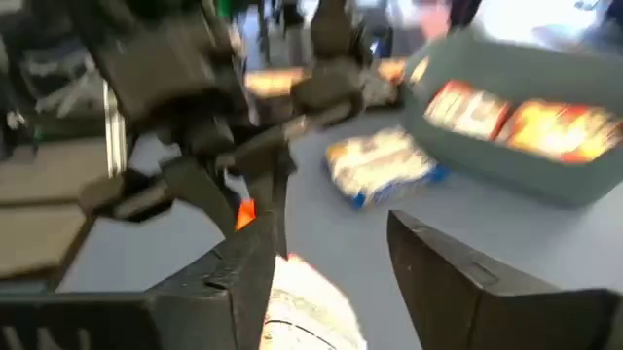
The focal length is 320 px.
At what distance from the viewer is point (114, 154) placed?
1.589ft

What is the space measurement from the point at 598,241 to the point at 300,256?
12.41 inches

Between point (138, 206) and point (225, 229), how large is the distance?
6.5 cm

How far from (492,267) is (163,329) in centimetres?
6.3

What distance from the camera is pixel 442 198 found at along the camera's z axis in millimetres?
391

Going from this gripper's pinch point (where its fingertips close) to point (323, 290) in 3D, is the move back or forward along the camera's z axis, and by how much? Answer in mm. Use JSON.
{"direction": "forward", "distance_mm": 65}

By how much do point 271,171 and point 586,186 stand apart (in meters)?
0.355

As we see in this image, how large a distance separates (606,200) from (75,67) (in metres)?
2.680

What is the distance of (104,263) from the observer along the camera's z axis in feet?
1.184

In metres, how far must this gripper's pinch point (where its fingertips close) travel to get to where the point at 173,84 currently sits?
0.105

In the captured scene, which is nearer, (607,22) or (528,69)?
(528,69)

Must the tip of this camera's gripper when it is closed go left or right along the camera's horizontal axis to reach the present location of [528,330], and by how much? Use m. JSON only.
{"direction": "right", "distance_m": 0.023}

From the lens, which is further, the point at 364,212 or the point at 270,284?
the point at 364,212

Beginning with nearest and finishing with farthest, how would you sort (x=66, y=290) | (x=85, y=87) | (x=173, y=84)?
(x=173, y=84) < (x=66, y=290) < (x=85, y=87)

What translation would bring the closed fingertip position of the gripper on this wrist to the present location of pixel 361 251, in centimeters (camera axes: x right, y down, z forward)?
(4.6, 6.7, 23.7)

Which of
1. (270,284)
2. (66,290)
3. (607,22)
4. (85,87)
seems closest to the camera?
(270,284)

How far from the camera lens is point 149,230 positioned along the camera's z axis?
1.286 feet

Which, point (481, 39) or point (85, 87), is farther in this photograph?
point (85, 87)

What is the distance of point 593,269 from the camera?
309 mm

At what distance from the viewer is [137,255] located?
0.366 meters

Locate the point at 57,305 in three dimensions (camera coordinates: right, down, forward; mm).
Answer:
(-27, 14, 34)

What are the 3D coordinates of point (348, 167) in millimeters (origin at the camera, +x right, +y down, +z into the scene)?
(50, -7, 403)

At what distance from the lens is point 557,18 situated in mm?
2803

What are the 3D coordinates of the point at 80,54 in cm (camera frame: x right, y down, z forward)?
(-151.6, -78.2, 207.4)

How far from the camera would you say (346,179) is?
395 mm

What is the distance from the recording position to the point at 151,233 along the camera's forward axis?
38.8cm

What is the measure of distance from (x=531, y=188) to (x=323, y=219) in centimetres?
25.3
